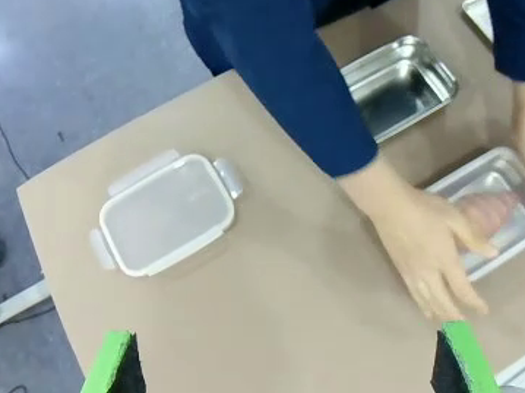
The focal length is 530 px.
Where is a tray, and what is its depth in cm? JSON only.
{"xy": [398, 84], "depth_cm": 80.6}
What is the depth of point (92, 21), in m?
2.004
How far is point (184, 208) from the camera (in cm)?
75.5
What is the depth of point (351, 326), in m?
0.689
